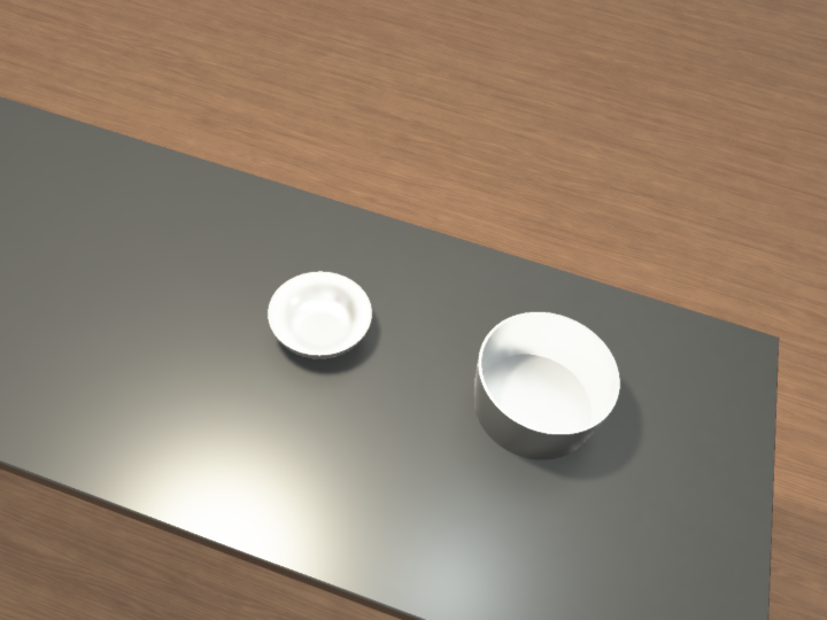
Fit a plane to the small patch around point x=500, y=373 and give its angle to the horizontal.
0°
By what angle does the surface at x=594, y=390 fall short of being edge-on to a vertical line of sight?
7°
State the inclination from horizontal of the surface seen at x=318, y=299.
37°
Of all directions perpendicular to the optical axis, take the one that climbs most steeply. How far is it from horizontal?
37°
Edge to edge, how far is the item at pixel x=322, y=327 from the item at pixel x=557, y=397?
15.3 cm
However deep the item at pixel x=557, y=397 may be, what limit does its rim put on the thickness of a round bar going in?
17.0 cm
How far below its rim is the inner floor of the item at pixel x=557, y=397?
8.5 cm
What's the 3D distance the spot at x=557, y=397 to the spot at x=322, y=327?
33.4 cm
